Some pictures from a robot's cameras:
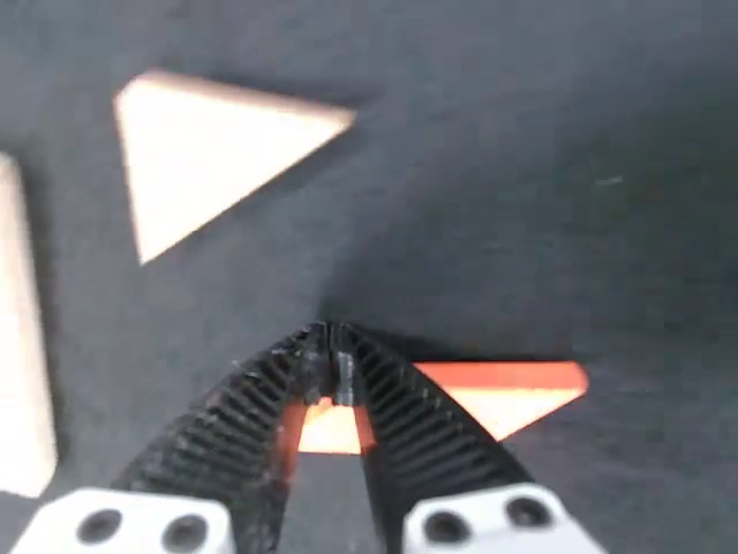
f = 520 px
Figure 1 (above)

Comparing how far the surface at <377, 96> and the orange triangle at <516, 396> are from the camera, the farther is the orange triangle at <516, 396>.
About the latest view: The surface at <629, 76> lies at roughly 81 millimeters from the camera.
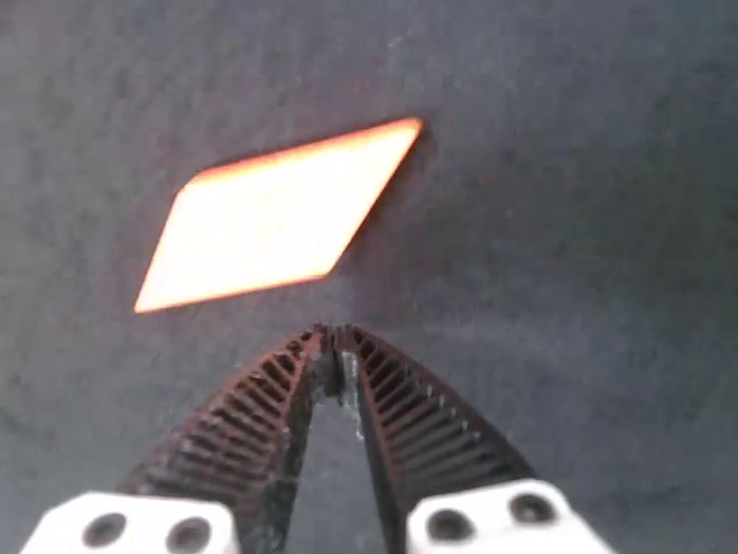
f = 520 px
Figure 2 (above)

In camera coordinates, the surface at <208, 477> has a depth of 85 millimeters.
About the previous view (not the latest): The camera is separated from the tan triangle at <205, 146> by 92 millimeters.
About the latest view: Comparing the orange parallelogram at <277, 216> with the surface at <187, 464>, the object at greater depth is the orange parallelogram at <277, 216>.
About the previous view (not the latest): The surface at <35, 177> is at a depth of 107 millimeters.
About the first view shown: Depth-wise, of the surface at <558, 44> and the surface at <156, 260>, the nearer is the surface at <558, 44>.
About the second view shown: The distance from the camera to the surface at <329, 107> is 101 millimeters.
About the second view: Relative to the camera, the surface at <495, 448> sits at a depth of 89 millimeters.
